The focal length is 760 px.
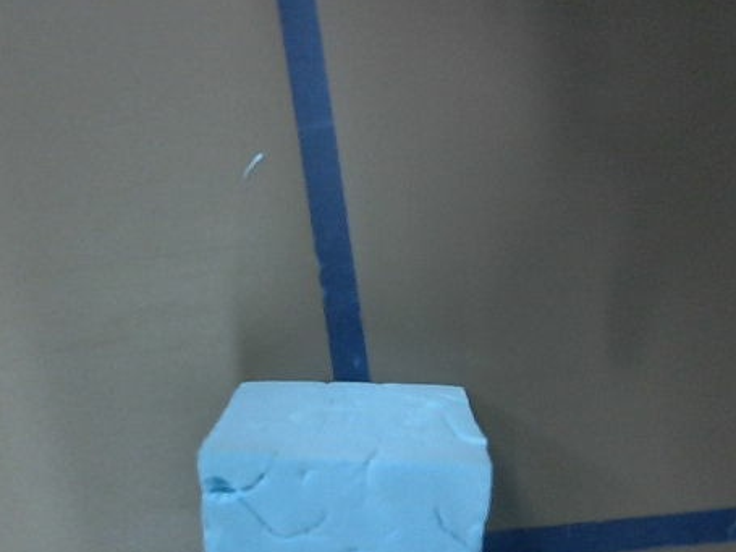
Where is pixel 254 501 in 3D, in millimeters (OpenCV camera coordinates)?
(-24, 48, 160)

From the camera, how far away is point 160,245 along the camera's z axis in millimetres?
208

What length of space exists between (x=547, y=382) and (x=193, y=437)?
0.10 meters

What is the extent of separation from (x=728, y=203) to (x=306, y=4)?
121 mm

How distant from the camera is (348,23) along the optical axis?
19.6 cm

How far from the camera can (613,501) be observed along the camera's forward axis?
22.0 centimetres

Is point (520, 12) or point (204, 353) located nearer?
point (520, 12)

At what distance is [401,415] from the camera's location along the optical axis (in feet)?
0.61

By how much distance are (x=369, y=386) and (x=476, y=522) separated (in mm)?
58

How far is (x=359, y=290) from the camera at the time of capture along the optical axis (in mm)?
210

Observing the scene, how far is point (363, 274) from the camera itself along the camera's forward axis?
0.21 m

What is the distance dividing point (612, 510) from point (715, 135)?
10.8 cm

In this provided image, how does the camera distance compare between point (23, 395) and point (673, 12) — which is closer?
point (673, 12)

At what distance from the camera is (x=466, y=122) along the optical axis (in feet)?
0.65

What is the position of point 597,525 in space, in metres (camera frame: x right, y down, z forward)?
(0.066, 0.072, 0.220)

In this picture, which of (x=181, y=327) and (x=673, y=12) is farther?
(x=181, y=327)

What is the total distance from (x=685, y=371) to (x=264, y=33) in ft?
0.48

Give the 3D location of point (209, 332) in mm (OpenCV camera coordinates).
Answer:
(-45, 16, 214)

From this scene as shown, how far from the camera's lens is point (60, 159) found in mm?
204

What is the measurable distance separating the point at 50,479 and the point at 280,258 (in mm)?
101

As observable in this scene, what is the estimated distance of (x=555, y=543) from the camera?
0.22 m
